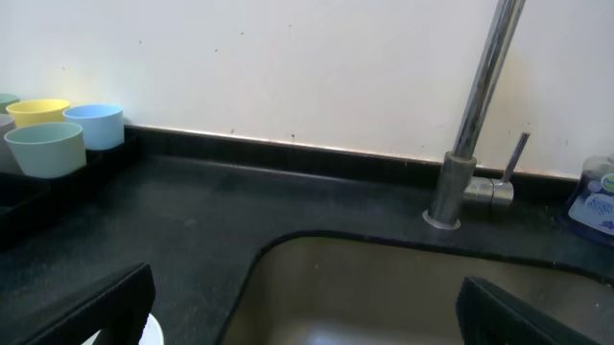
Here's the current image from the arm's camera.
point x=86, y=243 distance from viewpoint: 34.3 centimeters
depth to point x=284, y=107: 48.7 centimeters
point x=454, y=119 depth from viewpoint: 46.1 centimeters
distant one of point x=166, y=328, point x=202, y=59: point x=202, y=59
